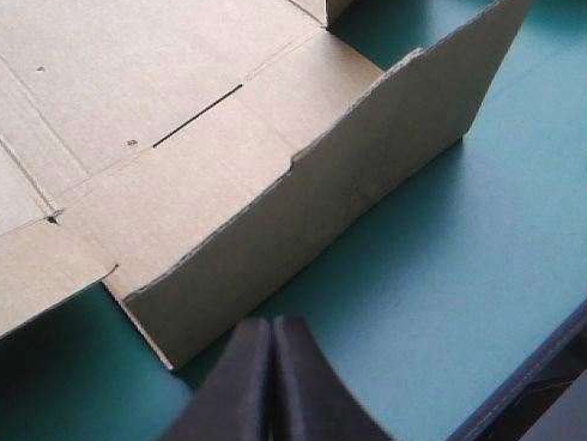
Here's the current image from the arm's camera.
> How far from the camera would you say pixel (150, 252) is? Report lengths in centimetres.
28.1 centimetres
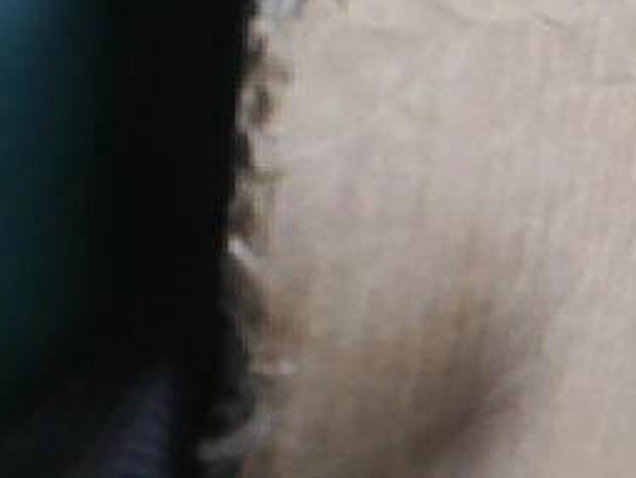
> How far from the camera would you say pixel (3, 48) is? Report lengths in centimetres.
10.3 centimetres
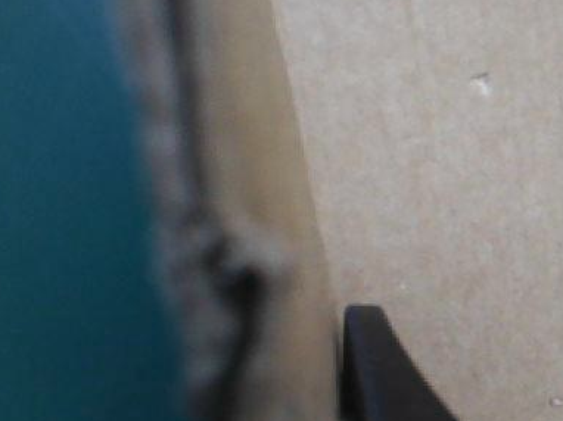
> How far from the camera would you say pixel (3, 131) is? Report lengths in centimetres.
20.0 centimetres
